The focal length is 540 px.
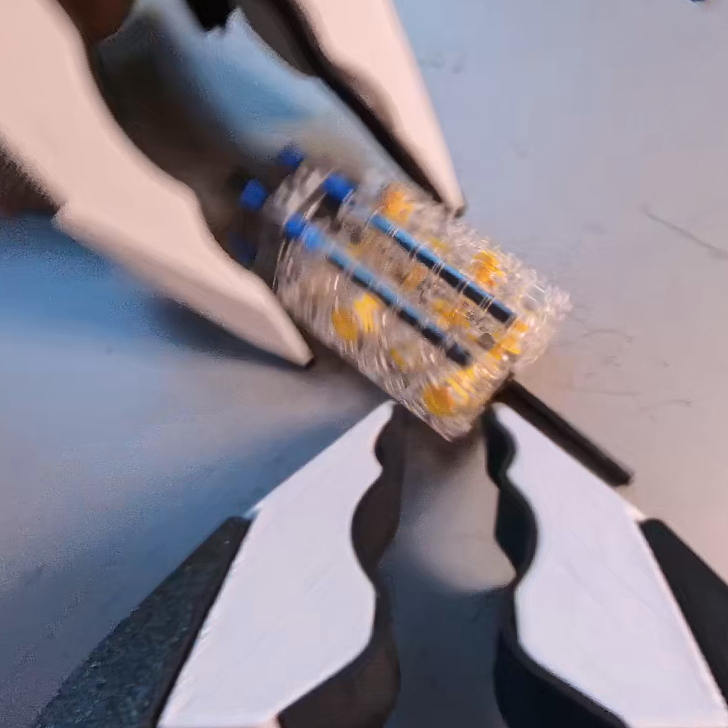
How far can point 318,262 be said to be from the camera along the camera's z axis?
0.512 feet

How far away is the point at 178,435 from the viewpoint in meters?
0.17

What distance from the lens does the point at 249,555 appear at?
87mm

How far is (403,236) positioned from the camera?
0.497 feet

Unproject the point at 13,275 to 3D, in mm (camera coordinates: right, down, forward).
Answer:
(-107, -24, 198)

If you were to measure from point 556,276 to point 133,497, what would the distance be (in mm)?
141

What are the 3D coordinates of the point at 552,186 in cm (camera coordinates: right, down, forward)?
(6.2, -5.5, 17.9)

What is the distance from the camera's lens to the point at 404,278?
0.15 metres

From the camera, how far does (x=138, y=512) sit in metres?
0.16

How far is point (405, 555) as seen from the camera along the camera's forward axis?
0.14 metres

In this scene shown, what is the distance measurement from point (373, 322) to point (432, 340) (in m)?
0.02

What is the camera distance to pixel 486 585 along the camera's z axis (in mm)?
135

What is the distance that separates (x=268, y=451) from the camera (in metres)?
0.16

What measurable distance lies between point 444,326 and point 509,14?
5.16 inches

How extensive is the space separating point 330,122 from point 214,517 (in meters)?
0.13

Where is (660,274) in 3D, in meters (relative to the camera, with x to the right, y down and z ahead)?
(0.092, -0.027, 0.161)
